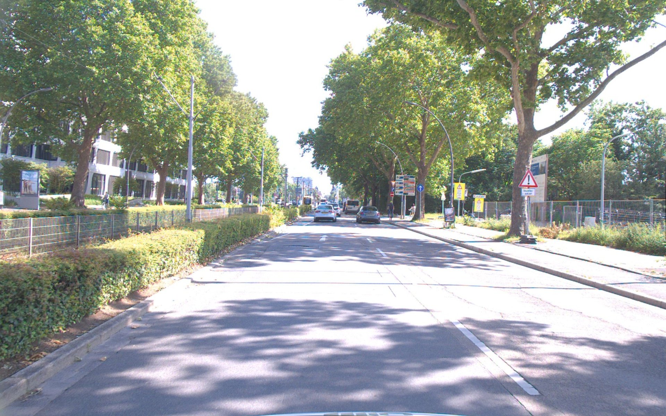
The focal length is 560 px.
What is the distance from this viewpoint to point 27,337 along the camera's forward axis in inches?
201

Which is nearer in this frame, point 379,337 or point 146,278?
point 379,337

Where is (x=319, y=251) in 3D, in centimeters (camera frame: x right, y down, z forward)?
(-54, 132, 1638)

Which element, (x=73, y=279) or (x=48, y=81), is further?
(x=48, y=81)

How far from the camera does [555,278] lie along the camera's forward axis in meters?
13.0

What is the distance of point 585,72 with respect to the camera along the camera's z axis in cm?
2488

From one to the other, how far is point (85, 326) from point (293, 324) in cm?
238

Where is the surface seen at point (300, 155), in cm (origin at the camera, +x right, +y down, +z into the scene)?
(-524, -653, 7834)

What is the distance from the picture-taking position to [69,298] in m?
5.89

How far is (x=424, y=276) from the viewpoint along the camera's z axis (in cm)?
1164

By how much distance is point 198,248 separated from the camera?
12.3 metres

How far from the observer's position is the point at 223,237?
50.7 ft

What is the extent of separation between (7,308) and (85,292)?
5.06ft

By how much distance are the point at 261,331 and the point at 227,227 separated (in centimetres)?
976

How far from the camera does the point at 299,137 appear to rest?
7736 centimetres

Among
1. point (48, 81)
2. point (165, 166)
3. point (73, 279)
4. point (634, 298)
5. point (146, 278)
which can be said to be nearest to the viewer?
point (73, 279)

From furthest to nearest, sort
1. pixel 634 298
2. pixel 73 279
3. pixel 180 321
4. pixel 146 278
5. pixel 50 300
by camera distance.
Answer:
pixel 634 298 > pixel 146 278 > pixel 180 321 > pixel 73 279 > pixel 50 300

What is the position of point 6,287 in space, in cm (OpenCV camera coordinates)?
(-281, 67, 475)

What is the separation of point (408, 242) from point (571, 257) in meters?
6.90

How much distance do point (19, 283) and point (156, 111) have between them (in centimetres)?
4858

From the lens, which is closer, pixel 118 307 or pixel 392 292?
pixel 118 307

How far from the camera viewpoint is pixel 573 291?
1094 cm

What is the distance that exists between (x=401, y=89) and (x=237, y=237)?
3176cm
